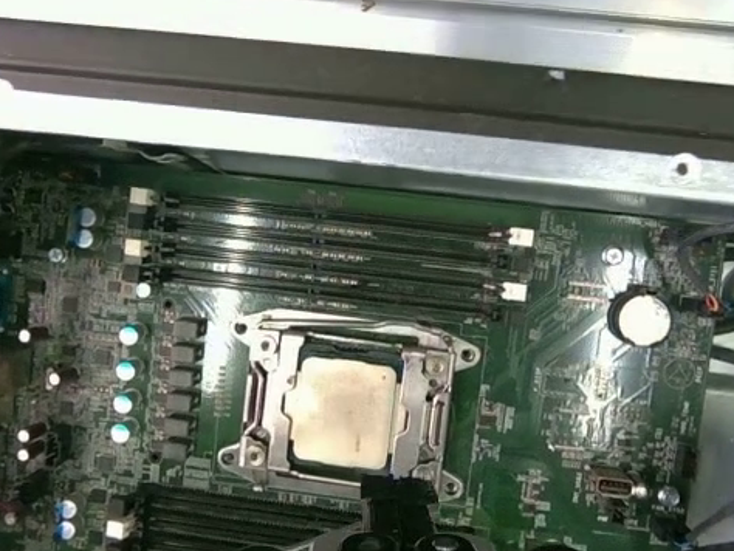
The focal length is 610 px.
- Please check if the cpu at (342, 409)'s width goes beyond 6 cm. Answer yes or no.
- No.
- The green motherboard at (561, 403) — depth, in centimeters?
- About 25.1 cm.
